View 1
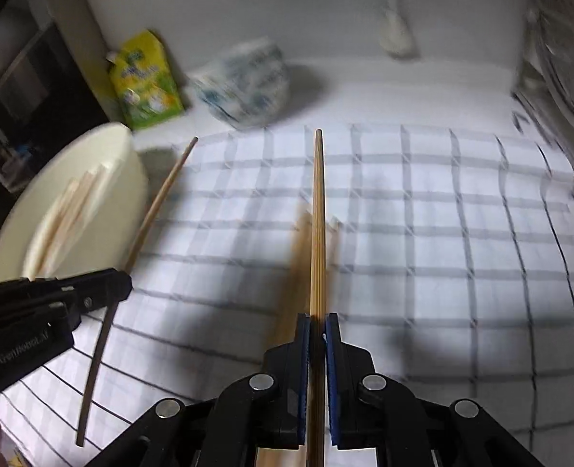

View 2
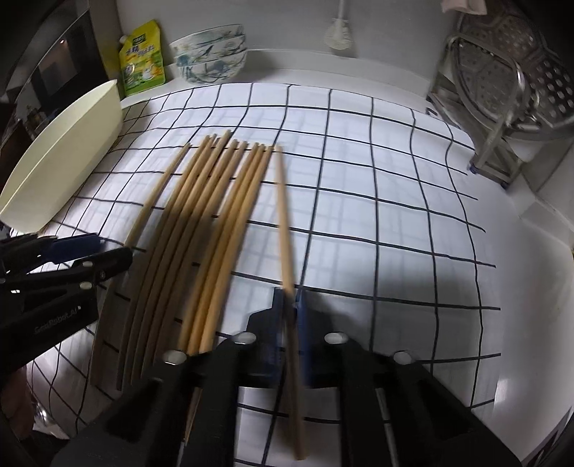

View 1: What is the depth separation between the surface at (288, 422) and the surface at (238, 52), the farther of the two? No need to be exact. 29 cm
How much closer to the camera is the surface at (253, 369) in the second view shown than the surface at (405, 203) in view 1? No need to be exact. 18 cm
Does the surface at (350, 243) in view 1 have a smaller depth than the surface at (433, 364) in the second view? No
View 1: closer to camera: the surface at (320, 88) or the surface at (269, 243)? The surface at (269, 243)
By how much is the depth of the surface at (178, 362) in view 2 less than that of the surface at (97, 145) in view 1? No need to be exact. 31 cm
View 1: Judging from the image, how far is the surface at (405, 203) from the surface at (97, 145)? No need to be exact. 43 cm
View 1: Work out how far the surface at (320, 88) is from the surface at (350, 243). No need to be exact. 29 cm
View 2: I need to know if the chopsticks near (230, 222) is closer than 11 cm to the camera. No
